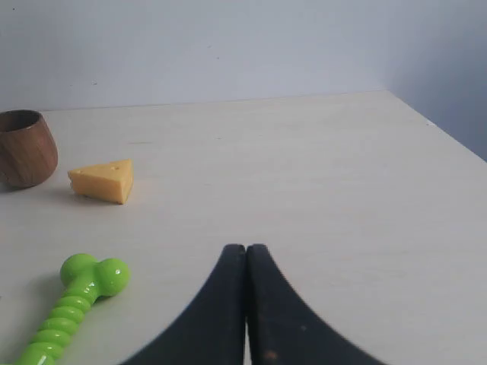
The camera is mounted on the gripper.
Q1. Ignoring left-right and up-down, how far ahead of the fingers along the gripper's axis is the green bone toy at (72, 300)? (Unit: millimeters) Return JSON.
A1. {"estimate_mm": 135}

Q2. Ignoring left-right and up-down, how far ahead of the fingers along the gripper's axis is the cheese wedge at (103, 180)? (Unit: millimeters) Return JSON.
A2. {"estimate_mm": 287}

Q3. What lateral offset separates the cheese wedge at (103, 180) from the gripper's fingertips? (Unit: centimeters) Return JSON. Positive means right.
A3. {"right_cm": -15.2}

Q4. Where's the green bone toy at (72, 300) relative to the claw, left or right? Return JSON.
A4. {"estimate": "left"}

